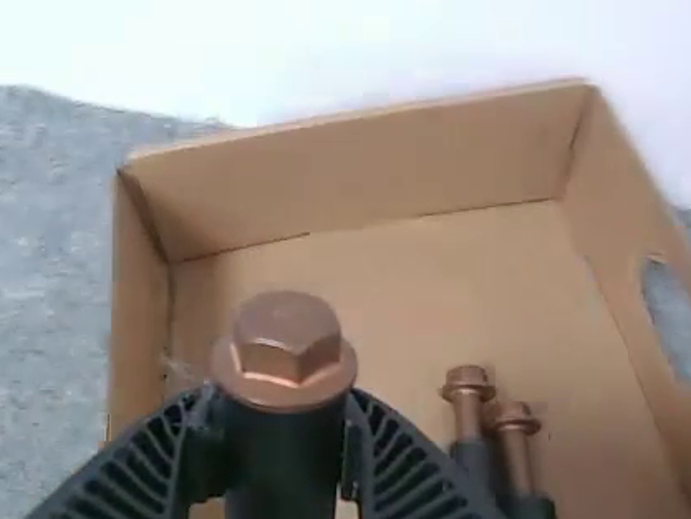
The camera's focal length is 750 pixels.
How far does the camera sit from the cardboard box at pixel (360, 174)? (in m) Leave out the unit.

0.322

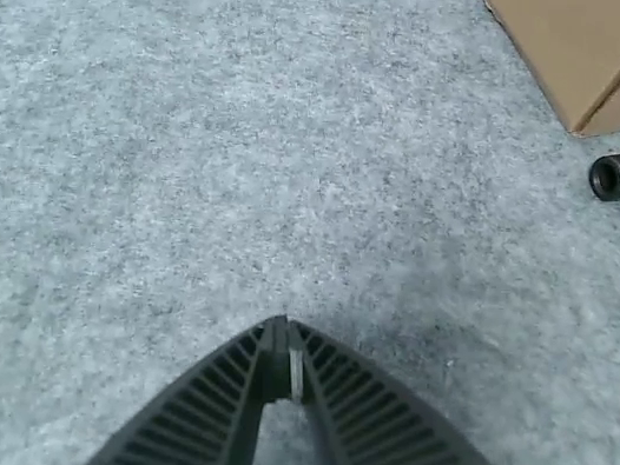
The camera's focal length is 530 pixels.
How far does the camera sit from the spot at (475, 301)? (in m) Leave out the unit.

0.192

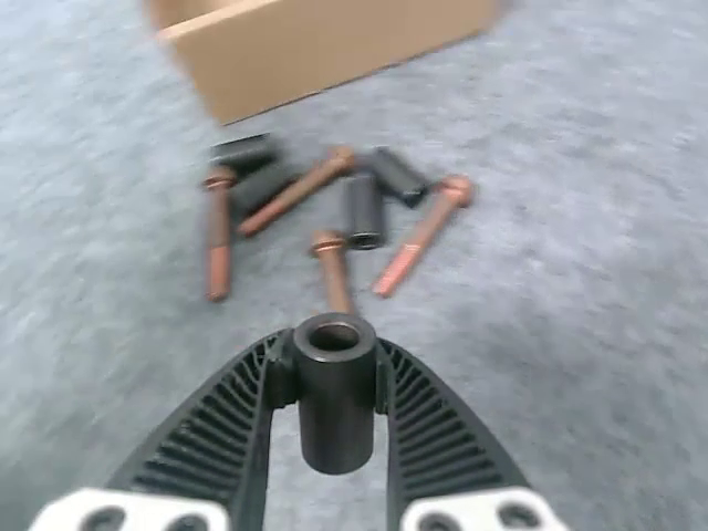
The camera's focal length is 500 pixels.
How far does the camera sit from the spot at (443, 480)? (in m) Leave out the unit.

0.085

